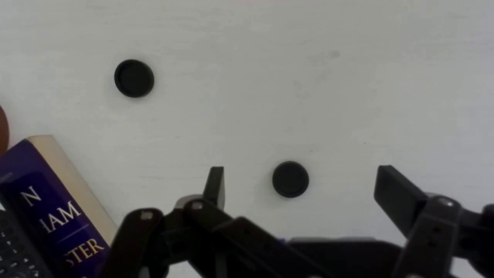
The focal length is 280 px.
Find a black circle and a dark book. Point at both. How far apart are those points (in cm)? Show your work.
Black circle: pixel (134, 77), depth ≈ 23.9 cm
Dark book: pixel (47, 195), depth ≈ 23.1 cm
Difference in the image plane ≈ 11.9 cm
Depth difference = 23.9 − 23.1 = 0.8 cm
Distance = √(difference in the image plane² + depth difference²) = √(11.9² + 0.8²) = 11.9 cm
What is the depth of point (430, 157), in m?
0.243
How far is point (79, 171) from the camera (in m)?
0.258
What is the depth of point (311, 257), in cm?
8.4
